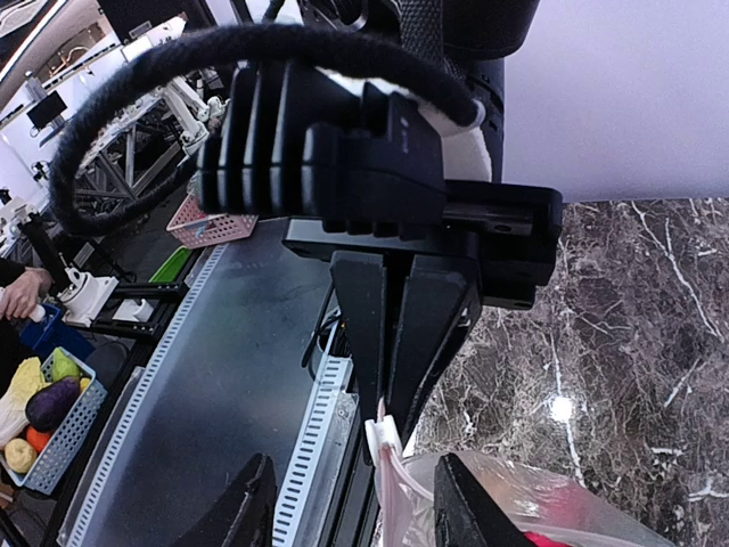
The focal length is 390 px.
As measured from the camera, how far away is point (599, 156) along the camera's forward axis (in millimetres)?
551

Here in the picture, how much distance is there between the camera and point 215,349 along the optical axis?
0.632 m

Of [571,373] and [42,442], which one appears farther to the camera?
[42,442]

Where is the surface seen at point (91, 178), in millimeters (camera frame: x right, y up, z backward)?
(-2318, 852, -2850)

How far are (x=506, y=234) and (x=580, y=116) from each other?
0.547m

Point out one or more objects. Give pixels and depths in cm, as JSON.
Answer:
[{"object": "white slider", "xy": [385, 439], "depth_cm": 11.7}]

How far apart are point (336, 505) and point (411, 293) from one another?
373 mm

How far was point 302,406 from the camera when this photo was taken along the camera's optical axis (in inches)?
19.80

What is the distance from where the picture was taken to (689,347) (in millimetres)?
353

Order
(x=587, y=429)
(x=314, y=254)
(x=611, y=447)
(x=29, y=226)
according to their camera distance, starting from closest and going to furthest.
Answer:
1. (x=314, y=254)
2. (x=611, y=447)
3. (x=587, y=429)
4. (x=29, y=226)

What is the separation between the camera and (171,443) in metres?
0.525

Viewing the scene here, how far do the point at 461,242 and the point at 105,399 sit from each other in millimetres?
788

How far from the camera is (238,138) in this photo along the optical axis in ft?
0.178

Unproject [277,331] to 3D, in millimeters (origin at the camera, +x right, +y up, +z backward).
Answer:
(-122, -90, -613)

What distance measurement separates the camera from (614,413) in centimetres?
35.0

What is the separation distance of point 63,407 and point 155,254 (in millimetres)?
2187

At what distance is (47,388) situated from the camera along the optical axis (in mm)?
567

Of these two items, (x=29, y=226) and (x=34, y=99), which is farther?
(x=34, y=99)
